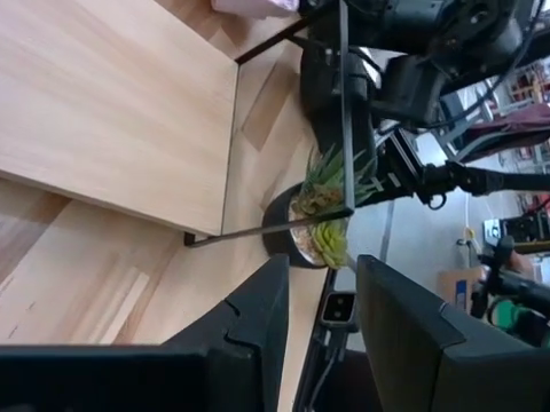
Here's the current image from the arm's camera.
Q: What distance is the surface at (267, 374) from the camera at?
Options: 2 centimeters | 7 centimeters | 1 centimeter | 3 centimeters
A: 7 centimeters
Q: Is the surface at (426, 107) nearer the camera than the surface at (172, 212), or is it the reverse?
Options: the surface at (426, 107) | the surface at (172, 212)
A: the surface at (172, 212)
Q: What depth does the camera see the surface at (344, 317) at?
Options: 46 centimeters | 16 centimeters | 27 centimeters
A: 46 centimeters
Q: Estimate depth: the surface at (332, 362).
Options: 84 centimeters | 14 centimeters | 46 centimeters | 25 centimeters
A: 46 centimeters
